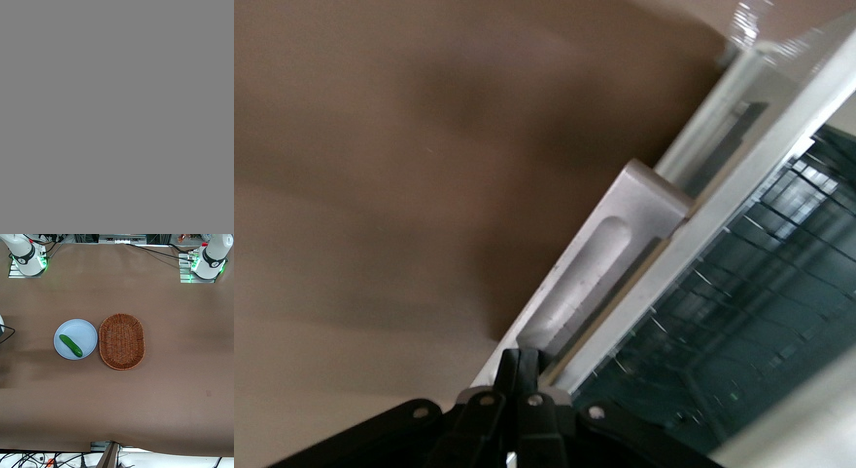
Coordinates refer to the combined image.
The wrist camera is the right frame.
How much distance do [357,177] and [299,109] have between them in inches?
1.98

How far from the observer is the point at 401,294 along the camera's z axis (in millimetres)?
313

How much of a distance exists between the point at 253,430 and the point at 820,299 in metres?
0.53

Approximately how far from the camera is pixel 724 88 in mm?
241

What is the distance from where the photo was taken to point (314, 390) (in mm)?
354

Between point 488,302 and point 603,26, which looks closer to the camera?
point 603,26

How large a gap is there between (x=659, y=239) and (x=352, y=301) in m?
0.26

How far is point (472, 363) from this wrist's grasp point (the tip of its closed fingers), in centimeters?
25.9

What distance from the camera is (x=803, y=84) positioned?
143 mm

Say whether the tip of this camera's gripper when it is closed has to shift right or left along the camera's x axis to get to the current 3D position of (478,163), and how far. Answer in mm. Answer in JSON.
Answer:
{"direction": "left", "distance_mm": 40}

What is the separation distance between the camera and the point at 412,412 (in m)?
0.10

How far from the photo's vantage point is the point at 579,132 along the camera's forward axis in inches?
10.58

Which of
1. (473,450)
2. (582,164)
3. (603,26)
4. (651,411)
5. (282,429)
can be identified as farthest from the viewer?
(282,429)

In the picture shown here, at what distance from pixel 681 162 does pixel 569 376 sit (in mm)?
164

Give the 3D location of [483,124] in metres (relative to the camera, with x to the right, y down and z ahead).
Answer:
(-0.044, -0.073, 0.248)

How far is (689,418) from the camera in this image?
31.0cm

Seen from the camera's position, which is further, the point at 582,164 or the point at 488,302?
the point at 488,302

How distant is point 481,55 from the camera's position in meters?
0.22

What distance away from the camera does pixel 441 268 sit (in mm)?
308

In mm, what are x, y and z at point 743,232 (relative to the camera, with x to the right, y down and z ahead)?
(138, -1, 266)

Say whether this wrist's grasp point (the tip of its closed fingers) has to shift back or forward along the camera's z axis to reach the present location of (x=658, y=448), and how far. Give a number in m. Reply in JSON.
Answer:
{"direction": "back", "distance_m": 0.068}

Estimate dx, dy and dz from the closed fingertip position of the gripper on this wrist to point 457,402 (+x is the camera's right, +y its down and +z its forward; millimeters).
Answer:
(-18, -2, -41)

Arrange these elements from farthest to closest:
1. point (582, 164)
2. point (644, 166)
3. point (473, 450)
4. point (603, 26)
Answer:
1. point (582, 164)
2. point (603, 26)
3. point (644, 166)
4. point (473, 450)

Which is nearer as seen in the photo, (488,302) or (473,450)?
(473,450)

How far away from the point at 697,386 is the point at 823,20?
11.60 inches

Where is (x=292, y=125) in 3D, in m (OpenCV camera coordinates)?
(-0.152, -0.064, 0.219)

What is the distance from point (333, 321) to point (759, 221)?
34.2 centimetres
